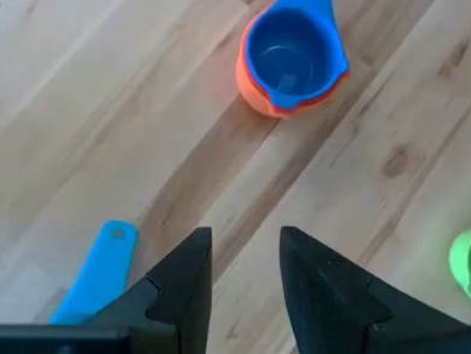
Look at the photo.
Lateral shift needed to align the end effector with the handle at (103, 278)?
9.8 centimeters left
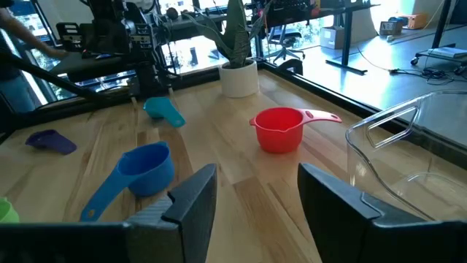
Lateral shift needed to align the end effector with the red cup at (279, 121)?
6.1 centimeters right
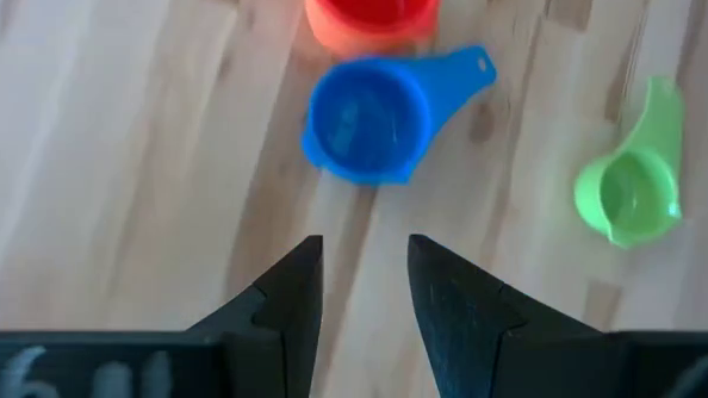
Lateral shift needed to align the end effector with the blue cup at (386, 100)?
2.5 centimeters right
